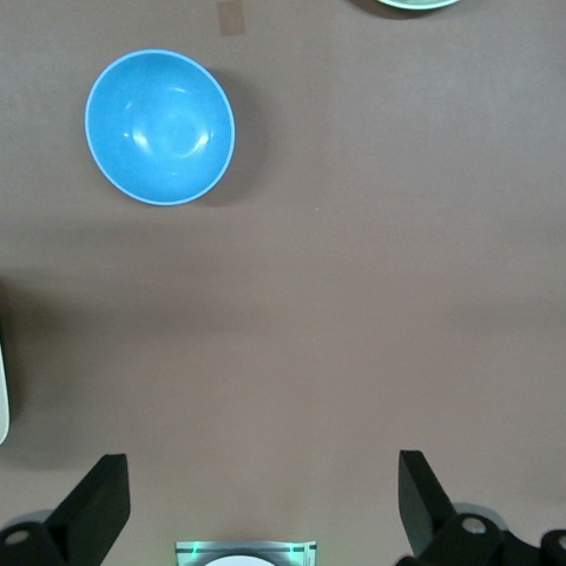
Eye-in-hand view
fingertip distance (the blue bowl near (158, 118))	15.1 in.
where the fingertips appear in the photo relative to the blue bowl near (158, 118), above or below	Below.
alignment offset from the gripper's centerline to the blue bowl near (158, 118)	Left 4.9 in, then up 8.0 in.
